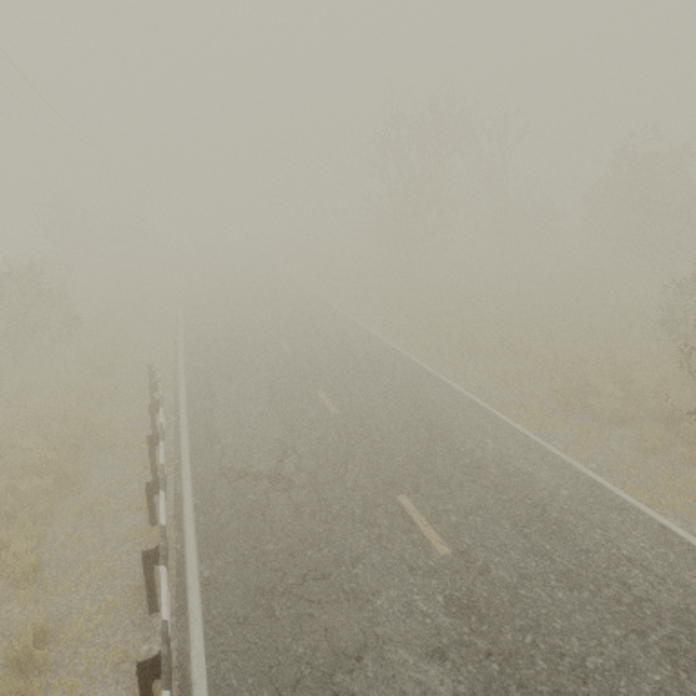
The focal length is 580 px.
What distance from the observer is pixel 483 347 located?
64.5 ft

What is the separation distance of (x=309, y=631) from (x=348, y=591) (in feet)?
2.76

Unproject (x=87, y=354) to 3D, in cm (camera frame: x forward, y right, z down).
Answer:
(1965, -906, 18)

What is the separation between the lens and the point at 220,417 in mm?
14584

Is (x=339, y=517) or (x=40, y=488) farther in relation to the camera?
(x=40, y=488)

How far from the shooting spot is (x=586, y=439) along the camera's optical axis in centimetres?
1305

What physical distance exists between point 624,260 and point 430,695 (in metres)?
33.2

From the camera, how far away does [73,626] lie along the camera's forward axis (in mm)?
7928

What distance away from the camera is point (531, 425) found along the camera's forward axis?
1351 centimetres

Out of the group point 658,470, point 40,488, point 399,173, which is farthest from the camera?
point 399,173

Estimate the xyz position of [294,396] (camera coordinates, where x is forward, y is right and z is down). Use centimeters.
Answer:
(1564, -148, 123)

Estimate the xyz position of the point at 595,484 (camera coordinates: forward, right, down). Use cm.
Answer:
(1088, 434, 237)

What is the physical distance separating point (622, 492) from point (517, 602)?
382 centimetres

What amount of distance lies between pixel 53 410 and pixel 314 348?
835cm

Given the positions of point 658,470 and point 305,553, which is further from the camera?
point 658,470

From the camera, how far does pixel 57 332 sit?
22.3 metres

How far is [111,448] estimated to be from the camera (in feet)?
44.7

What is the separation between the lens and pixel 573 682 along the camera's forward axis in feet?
22.2

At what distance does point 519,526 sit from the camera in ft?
31.4

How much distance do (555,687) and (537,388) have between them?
10191 millimetres

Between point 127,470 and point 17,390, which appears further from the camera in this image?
point 17,390

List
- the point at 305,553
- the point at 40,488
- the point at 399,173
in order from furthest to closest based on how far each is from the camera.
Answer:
1. the point at 399,173
2. the point at 40,488
3. the point at 305,553
